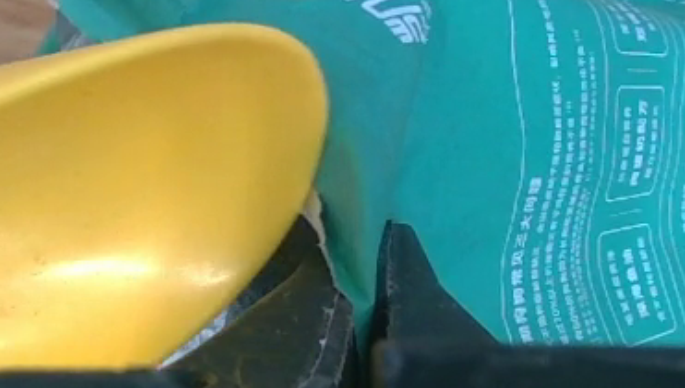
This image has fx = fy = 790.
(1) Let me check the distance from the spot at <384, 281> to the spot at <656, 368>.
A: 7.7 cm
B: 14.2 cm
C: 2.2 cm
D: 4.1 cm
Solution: A
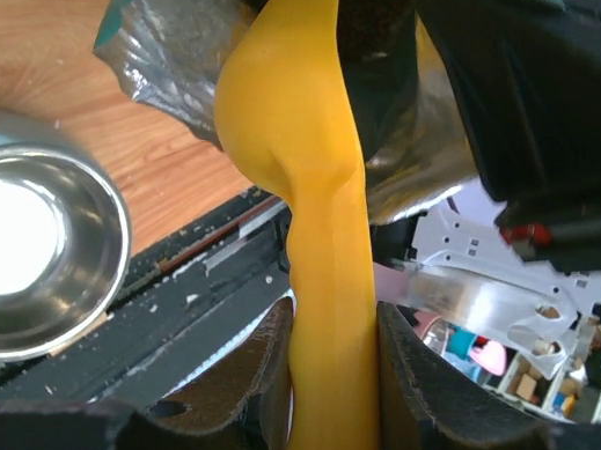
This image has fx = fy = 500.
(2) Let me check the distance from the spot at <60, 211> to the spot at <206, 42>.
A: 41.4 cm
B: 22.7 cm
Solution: B
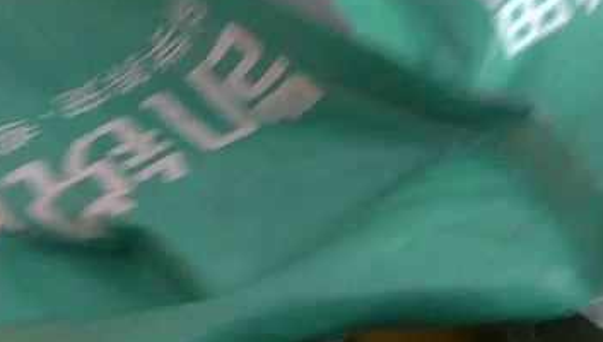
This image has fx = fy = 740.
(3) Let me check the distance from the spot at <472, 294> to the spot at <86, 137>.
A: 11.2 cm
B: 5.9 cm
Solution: B
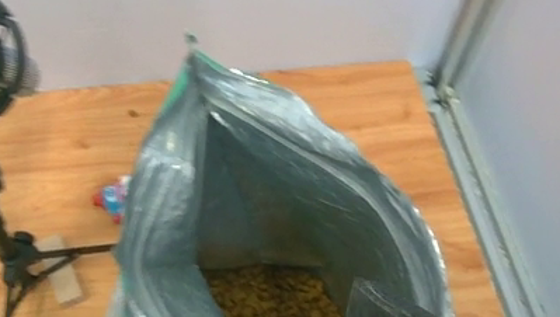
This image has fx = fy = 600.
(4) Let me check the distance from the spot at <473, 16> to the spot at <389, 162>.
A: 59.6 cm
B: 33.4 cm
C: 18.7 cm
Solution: C
